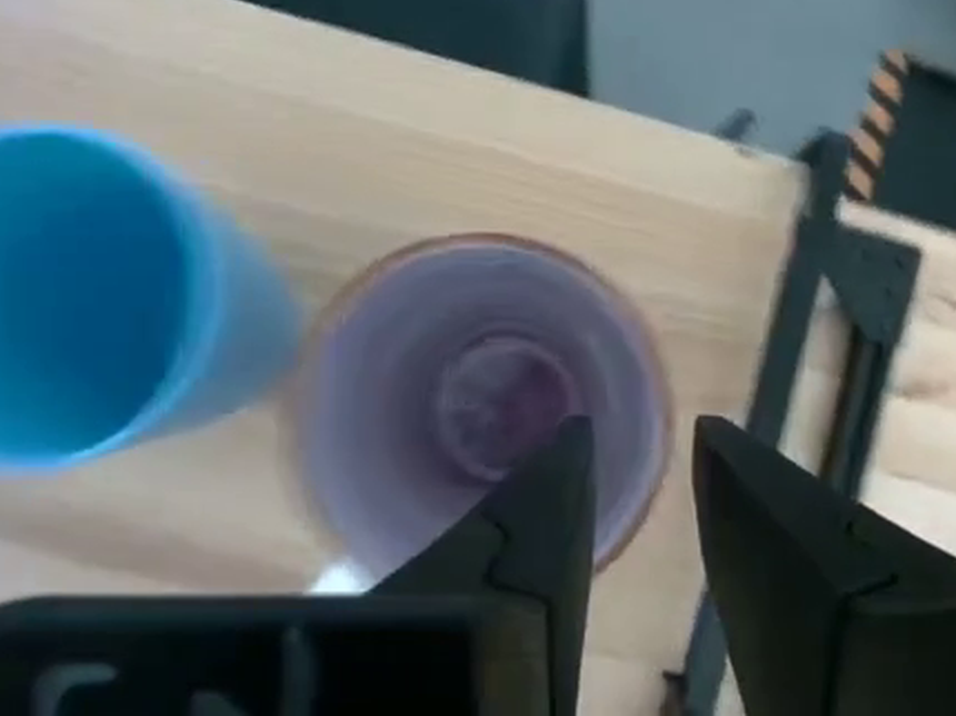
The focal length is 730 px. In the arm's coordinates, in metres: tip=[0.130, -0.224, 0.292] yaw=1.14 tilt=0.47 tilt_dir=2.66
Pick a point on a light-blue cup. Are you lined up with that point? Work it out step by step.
Light-blue cup: pixel (34, 296)
Going straight down, the gripper lands at: (602, 420)
Offset right in the image ≈ -0.165 m
Offset up in the image ≈ 0.035 m
Image right, in the arm's axes = (cos(yaw), sin(yaw)) = (cos(1.14), sin(1.14)) = (0.418, 0.909)
Image up, in the arm's axes = (-sin(yaw), cos(yaw)) = (-0.909, 0.418)
Move = offset right × image right + offset up × image up = -0.165 × (0.418, 0.909) + 0.035 × (-0.909, 0.418) = (-0.101, -0.135) m
New position = tip + move = (0.130, -0.224) + (-0.101, -0.135) = (0.029, -0.359) m
Length of the move = √((-0.101)² + (-0.135)²) = 0.169 m
Lined up (within 0.02 m)? 0.169 ≥ 0.02, so no
